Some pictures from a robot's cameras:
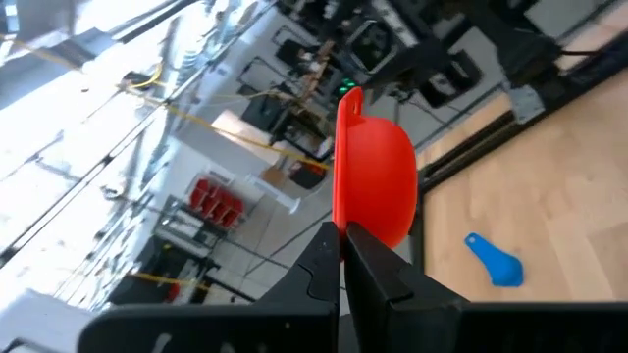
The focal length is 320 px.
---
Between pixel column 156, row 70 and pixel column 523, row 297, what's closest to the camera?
Pixel column 523, row 297
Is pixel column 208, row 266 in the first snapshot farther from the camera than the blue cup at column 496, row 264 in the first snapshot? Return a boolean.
True
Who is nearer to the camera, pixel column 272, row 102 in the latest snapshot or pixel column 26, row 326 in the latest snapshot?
Pixel column 26, row 326 in the latest snapshot
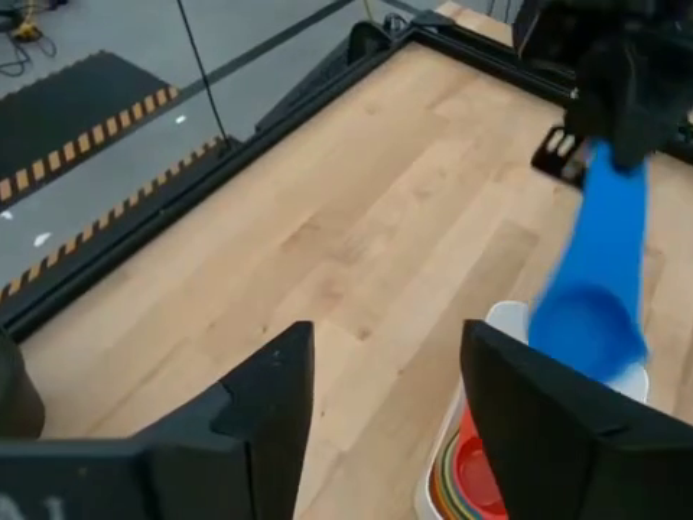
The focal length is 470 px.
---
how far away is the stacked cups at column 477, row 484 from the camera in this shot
1.1 ft
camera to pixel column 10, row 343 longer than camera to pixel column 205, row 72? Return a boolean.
False
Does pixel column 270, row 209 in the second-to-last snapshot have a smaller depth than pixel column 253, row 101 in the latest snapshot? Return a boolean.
False
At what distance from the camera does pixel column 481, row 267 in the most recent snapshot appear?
1.8 ft
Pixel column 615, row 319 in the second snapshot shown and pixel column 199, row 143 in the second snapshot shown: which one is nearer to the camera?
Pixel column 615, row 319 in the second snapshot shown
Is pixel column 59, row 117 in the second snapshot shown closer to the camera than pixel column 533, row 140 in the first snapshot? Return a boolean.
False
